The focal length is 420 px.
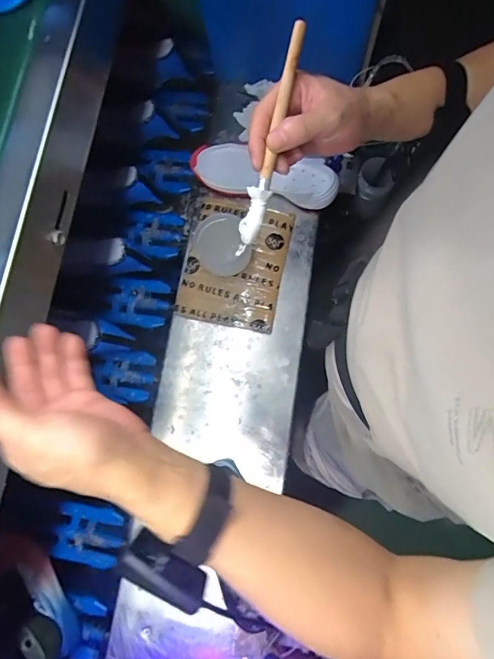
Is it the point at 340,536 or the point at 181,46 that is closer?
the point at 340,536

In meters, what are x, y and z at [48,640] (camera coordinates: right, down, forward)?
(-0.304, 0.476, 0.637)

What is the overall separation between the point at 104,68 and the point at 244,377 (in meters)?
0.493

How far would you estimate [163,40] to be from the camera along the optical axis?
0.860 metres

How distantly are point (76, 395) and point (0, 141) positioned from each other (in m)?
0.264

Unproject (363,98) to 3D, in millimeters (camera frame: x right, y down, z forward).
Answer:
(106, -211, 380)

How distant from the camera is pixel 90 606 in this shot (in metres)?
0.711

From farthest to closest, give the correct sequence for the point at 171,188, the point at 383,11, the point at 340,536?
the point at 171,188 > the point at 383,11 > the point at 340,536

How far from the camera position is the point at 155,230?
851 millimetres

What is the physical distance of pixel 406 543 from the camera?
86.8cm

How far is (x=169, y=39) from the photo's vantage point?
866 millimetres

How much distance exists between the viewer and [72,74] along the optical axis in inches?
17.07

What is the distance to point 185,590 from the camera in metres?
0.305

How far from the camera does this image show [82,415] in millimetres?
295

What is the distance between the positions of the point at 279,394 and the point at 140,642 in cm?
45.0

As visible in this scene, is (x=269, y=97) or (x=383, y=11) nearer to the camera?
(x=269, y=97)

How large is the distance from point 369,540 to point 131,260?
60.4 cm

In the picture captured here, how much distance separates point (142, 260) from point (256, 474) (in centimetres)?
45.0

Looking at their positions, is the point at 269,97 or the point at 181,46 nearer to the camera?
the point at 269,97

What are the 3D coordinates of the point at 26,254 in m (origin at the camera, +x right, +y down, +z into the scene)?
(-0.217, -0.074, 0.408)

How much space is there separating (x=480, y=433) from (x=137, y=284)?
2.335 feet

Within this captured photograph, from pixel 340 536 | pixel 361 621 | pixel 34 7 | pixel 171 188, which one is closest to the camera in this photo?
pixel 361 621

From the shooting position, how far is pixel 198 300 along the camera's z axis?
762 mm
